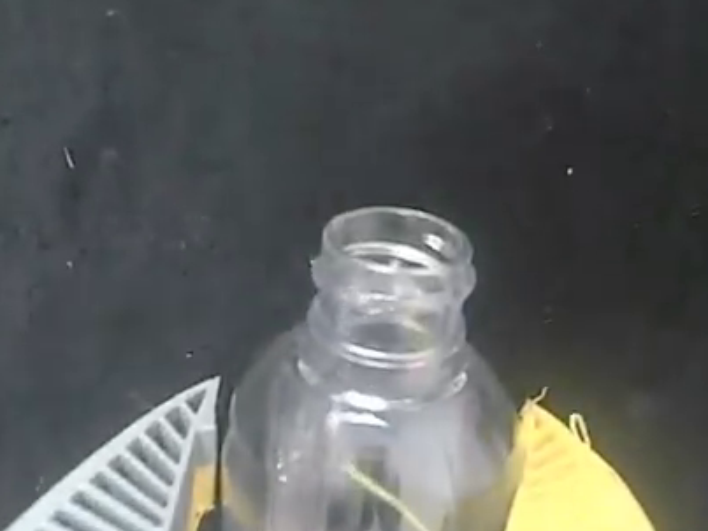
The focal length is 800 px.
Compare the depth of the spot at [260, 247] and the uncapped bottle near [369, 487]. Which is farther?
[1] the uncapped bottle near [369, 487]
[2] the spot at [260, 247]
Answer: 2
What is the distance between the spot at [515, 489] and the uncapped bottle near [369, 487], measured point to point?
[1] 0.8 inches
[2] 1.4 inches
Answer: 1
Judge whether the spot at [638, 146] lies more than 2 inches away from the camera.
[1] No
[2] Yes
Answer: 2
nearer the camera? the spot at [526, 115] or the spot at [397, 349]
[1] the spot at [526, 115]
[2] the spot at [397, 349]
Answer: 2
